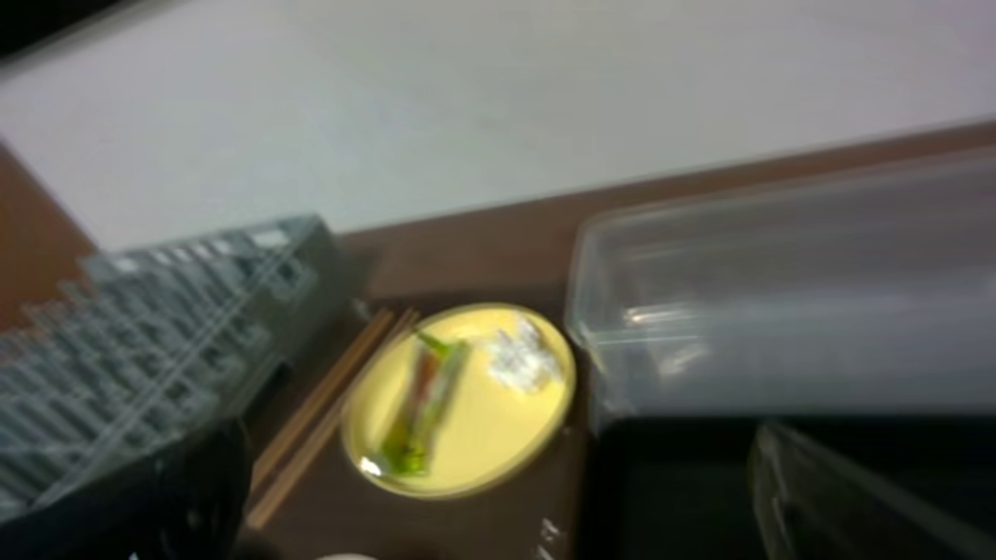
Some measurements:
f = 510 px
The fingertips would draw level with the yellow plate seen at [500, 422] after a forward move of 22.6cm.
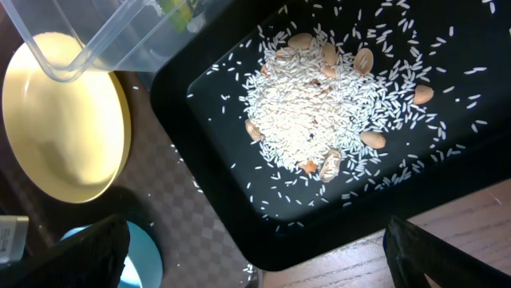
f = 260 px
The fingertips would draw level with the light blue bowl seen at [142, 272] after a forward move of 11.3cm.
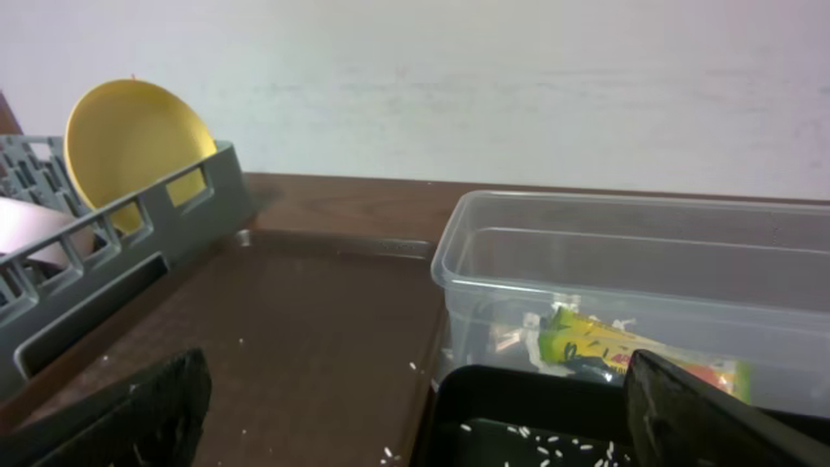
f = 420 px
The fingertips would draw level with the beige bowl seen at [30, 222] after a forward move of 25.9cm.
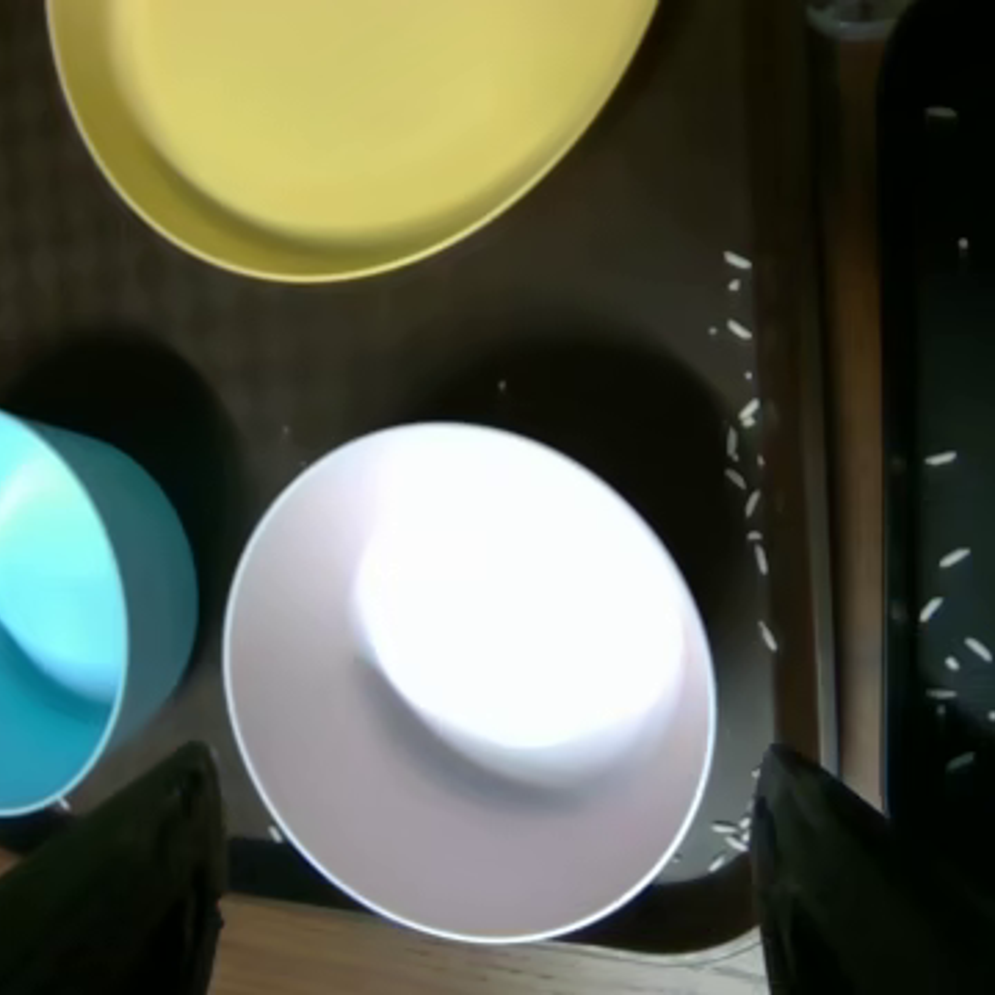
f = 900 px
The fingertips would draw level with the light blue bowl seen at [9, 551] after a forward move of 19.6cm.
